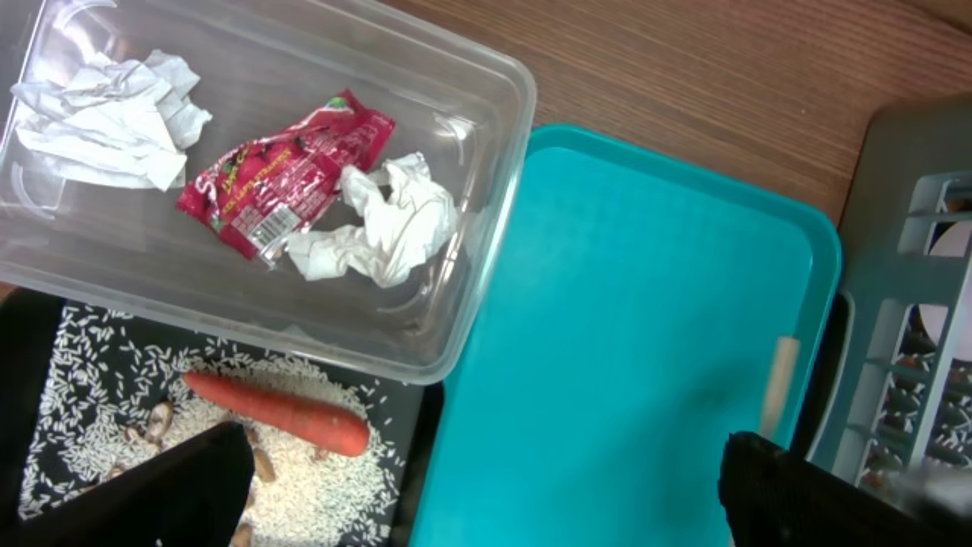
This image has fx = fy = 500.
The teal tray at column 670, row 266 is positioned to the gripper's right.
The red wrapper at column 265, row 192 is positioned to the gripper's left.
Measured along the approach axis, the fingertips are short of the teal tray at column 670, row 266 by 11.5 in.
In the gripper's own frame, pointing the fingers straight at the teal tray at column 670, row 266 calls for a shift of 5.9 in to the right and 3.9 in down.
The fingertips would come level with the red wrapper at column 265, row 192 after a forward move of 9.5 in.
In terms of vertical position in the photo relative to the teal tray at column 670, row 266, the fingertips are further down.
